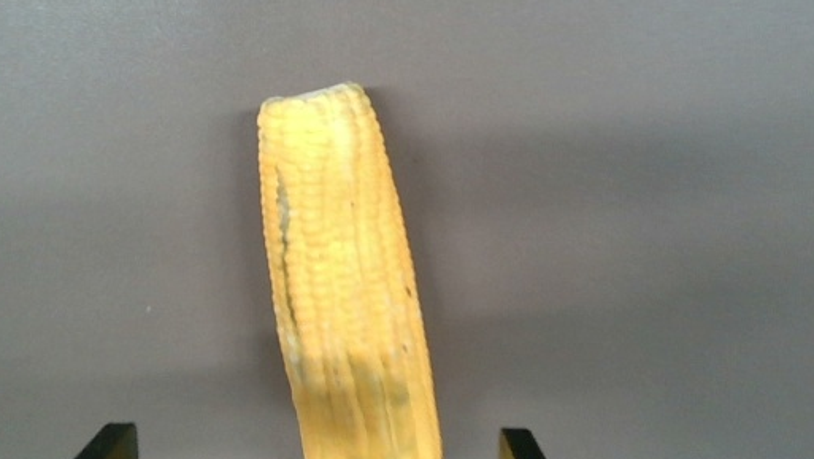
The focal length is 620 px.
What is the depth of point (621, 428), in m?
0.25
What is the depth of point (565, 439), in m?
0.25
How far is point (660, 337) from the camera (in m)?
0.24
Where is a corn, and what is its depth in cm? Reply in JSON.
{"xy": [340, 264], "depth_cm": 19.1}
